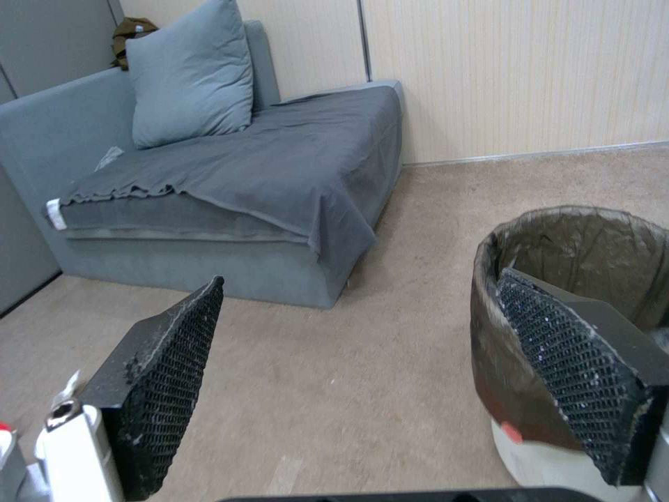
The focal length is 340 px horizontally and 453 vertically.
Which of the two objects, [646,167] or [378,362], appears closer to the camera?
[378,362]

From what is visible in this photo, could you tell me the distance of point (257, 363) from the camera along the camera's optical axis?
818 millimetres

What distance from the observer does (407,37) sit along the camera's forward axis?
4.146 feet

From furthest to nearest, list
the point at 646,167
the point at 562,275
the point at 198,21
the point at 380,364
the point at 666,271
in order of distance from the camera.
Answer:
1. the point at 198,21
2. the point at 646,167
3. the point at 380,364
4. the point at 562,275
5. the point at 666,271

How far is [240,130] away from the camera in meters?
1.29

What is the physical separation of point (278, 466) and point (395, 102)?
3.131ft

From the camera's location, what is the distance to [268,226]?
809 mm

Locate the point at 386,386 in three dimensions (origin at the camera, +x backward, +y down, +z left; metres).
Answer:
(-0.691, 0.203, -0.106)

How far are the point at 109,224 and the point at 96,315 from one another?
24.8 centimetres

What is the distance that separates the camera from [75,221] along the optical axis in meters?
1.17

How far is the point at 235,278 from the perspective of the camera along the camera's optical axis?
101.6cm

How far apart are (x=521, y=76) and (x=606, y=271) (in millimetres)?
867

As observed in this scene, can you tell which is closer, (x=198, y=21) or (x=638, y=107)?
(x=638, y=107)

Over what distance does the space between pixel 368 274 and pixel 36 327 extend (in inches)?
45.86

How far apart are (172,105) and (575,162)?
1512 mm

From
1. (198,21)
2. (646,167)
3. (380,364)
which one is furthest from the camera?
(198,21)

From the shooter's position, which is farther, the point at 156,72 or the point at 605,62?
the point at 156,72

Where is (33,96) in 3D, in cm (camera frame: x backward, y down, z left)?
(-132.2, -46.8, 119.5)

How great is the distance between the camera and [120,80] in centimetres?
158.3

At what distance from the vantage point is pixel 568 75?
1110mm

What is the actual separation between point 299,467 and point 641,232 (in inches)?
23.04

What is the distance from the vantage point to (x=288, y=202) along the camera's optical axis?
2.527 ft

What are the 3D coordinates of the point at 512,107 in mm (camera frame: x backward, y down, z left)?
(-1216, -396, -643)
